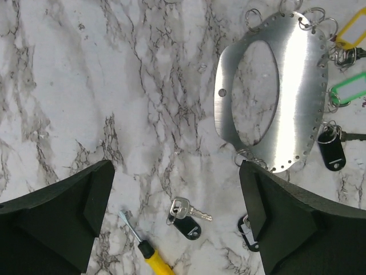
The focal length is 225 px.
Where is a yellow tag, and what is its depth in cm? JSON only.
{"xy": [352, 29], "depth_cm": 23.2}
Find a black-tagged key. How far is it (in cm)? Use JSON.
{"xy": [332, 151], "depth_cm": 25.1}
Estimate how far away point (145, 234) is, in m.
0.287
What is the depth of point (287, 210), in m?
0.085
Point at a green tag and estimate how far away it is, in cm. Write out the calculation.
Pixel: (349, 88)
Edge pixels: (344, 80), (354, 99)
Size in the image = √((354 − 344)² + (99 − 80)²) = 21 px
Physical size ≈ 2.3 cm
Distance = focal length × physical size ÷ size in the image = 225 × 2.3 ÷ 21 = 24.6 cm
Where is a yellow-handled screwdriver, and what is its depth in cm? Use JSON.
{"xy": [151, 255], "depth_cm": 27.5}
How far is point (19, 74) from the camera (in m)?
0.267
